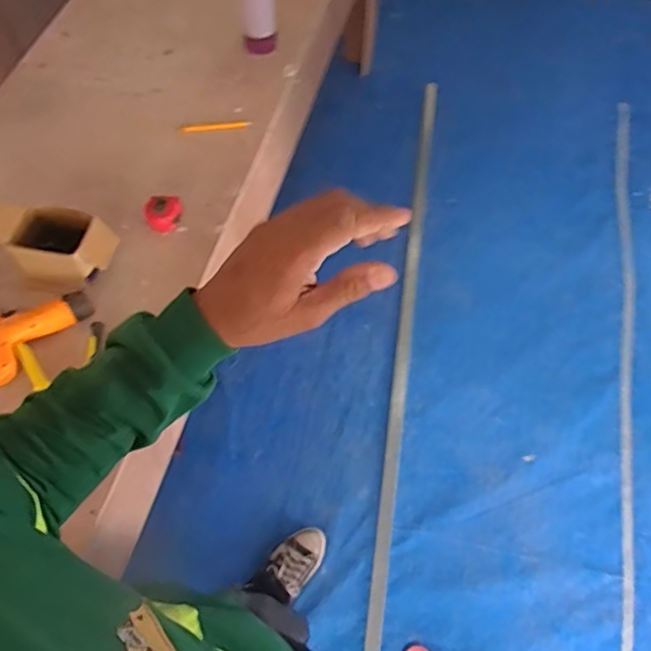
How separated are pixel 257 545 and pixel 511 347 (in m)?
0.939

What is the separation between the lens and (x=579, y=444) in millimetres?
1576

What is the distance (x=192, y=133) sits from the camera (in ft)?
3.867

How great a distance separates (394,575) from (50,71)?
139.3 centimetres

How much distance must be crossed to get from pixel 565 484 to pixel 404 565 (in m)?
0.482

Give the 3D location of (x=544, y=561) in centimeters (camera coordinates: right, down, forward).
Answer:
(54.8, 58.9, 141.0)

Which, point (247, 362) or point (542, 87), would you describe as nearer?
point (247, 362)

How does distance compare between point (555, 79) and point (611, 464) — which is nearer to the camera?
point (611, 464)

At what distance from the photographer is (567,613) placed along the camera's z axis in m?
1.355

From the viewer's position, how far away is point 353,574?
4.625 feet

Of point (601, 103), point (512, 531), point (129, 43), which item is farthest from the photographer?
point (601, 103)

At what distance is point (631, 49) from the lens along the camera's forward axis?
6.949ft

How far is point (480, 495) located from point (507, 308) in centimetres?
61.0

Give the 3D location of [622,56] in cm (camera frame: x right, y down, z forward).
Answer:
(111.3, -100.6, 212.4)

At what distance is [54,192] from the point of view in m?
1.157

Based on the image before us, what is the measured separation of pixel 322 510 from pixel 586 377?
86.7 cm

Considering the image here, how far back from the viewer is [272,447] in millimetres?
1571

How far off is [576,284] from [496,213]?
355 mm

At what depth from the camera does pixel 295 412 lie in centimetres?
162.8

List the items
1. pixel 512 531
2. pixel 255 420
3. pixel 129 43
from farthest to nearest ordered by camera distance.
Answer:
pixel 255 420, pixel 512 531, pixel 129 43

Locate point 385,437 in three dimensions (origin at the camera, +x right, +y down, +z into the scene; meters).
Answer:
(0.168, 0.313, 1.581)

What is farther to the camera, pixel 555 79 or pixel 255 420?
pixel 555 79

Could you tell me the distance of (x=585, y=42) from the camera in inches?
84.49
